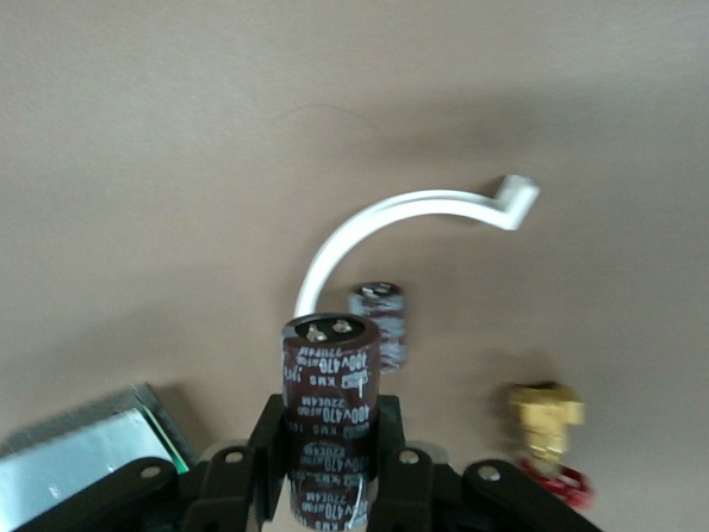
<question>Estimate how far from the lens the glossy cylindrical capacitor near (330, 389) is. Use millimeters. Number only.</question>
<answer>127</answer>
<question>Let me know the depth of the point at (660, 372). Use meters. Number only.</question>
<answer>0.300</answer>
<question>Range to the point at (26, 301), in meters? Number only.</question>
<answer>0.285</answer>
